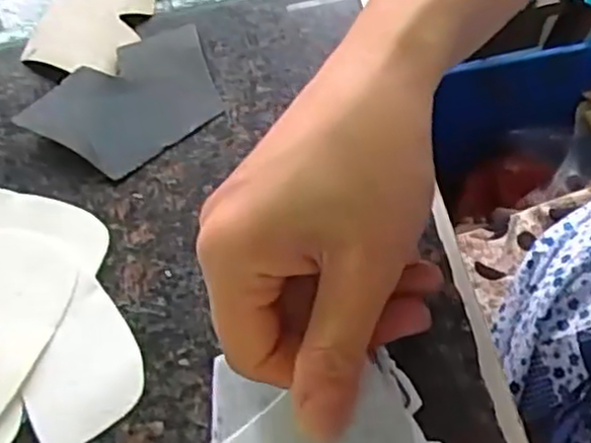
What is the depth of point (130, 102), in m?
0.350
